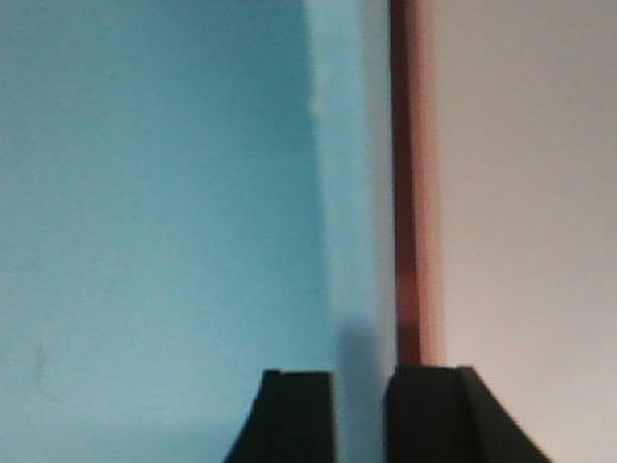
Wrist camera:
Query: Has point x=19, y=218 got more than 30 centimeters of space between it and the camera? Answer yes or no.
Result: No
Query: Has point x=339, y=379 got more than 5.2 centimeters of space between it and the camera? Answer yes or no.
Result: Yes
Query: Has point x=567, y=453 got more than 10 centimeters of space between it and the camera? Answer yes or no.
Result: Yes
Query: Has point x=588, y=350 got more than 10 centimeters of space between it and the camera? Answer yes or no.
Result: Yes
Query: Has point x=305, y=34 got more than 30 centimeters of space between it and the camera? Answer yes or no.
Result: No
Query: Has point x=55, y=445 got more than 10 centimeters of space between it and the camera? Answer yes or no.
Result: Yes
